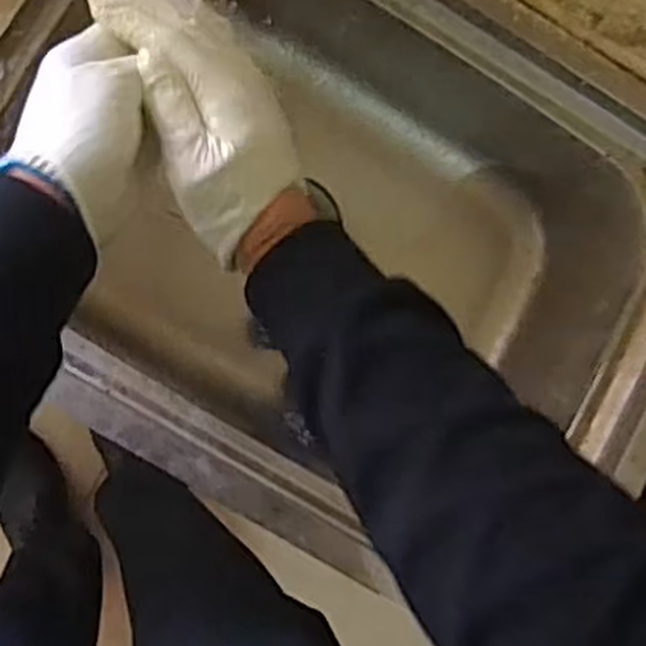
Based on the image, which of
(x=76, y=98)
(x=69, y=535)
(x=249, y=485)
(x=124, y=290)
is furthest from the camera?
(x=69, y=535)

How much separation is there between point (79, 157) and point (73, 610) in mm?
783

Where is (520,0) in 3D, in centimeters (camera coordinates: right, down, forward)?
(15.5, -25.3, 67.7)

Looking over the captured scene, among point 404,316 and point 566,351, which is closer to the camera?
point 404,316

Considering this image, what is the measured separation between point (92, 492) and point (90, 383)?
741 millimetres

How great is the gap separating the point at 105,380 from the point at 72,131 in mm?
281

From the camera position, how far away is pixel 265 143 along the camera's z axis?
17.58 inches

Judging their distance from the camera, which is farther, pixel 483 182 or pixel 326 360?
pixel 483 182

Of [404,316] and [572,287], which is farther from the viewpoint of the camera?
[572,287]

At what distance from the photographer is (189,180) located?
1.408 ft

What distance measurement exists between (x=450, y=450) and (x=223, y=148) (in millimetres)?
179

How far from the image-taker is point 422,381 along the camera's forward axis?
0.406 meters

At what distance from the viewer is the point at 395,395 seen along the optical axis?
413 mm

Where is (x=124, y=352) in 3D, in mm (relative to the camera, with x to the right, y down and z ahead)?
(-188, 28, 810)

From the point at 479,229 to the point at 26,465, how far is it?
0.756 m

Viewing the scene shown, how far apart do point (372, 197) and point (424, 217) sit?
0.054 m

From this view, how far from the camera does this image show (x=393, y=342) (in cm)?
41.3

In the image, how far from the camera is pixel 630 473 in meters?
0.737

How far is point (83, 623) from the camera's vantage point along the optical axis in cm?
105.1

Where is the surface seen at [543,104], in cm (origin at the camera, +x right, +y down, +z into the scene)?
(18.4, -18.5, 74.1)

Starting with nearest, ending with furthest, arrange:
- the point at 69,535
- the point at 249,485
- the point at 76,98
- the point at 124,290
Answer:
the point at 76,98, the point at 249,485, the point at 124,290, the point at 69,535

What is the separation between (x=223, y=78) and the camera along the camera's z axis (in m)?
0.439

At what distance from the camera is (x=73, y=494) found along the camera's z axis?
1305 millimetres
